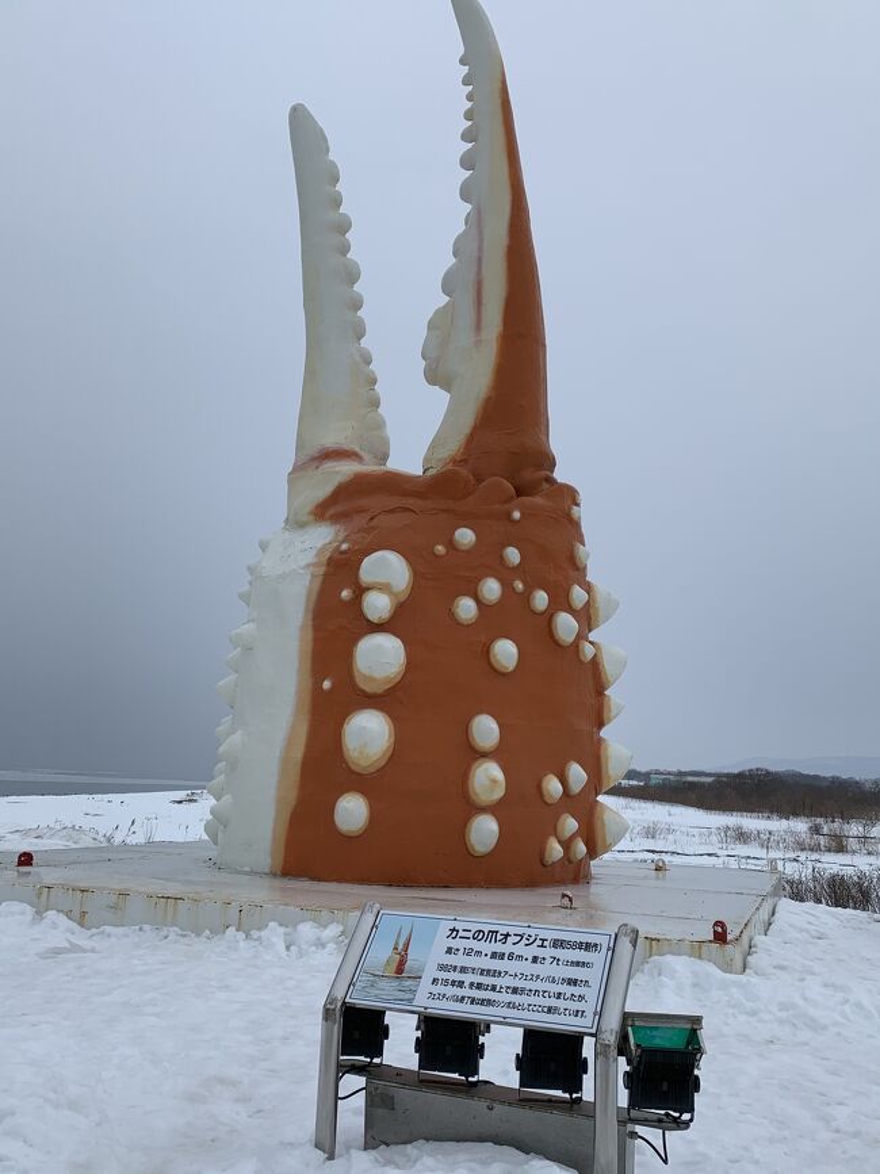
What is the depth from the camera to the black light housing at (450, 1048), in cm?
282.6
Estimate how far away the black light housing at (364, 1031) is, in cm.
287.9
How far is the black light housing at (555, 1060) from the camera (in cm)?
273.2
